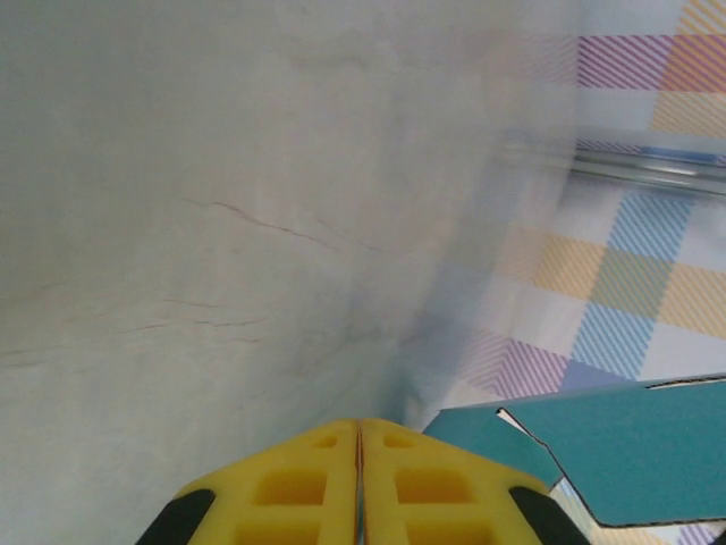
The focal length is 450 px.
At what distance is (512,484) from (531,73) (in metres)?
0.34

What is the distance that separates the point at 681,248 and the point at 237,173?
702mm

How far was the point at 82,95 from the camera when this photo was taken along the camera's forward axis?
0.08m

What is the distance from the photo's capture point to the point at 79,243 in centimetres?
8.8

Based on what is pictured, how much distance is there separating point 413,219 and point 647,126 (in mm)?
524

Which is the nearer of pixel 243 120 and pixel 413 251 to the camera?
pixel 243 120

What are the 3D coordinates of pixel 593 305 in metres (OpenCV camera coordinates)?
(0.347, 0.047, 0.648)

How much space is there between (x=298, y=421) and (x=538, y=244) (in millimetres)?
477

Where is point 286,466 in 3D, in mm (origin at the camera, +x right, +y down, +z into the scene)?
(-11, 30, 70)

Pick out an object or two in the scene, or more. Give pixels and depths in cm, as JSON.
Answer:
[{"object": "bare table", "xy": [226, 227], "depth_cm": 12.0}]

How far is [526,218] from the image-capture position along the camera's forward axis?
0.47 metres

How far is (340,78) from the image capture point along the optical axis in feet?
0.47

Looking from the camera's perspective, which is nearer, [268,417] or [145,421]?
[145,421]

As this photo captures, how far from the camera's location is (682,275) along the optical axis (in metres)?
0.61

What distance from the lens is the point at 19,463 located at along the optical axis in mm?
90

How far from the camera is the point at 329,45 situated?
0.439ft

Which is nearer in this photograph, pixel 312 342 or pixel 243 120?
pixel 243 120

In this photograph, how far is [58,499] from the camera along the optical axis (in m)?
0.10
